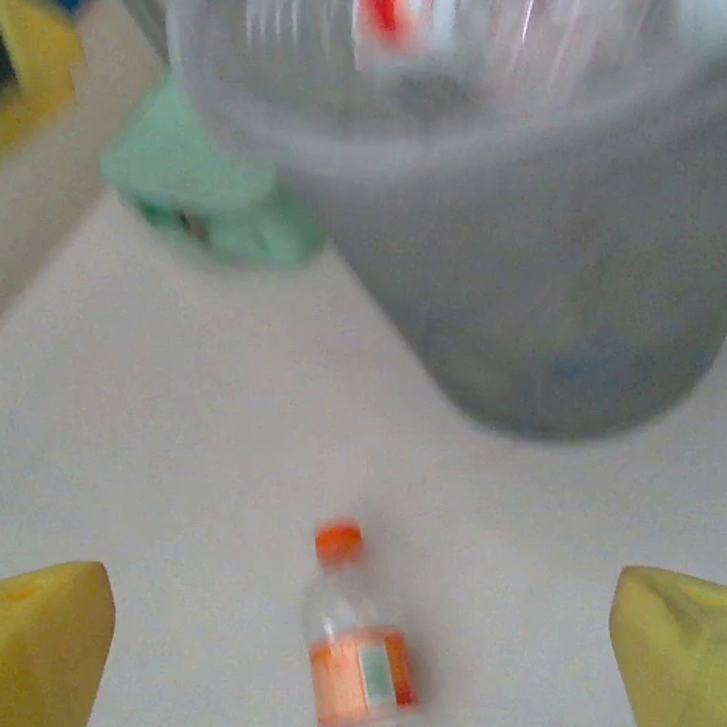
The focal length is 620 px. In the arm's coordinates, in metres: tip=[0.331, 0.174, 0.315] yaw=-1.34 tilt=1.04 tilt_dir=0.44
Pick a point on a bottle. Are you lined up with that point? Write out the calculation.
Bottle: at (361, 670)
Spot straight below the gripper: (543, 697)
Offset right in the image ≈ -0.088 m
Offset up in the image ≈ 0.011 m
Image right, in the arm's axes = (cos(yaw), sin(yaw)) = (cos(-1.34), sin(-1.34)) = (0.229, -0.973)
Image up, in the arm's axes = (-sin(yaw), cos(yaw)) = (0.973, 0.229)
Move = offset right * image right + offset up * image up = -0.088 * (0.229, -0.973) + 0.011 * (0.973, 0.229) = (-0.009, 0.088) m
Target = tip + move = (0.331, 0.174) + (-0.009, 0.088) = (0.322, 0.262) m
Length of the move = sqrt((-0.009)^2 + 0.088^2) = 0.088 m
Lined up (within 0.02 m)? 0.088 >= 0.02, so no
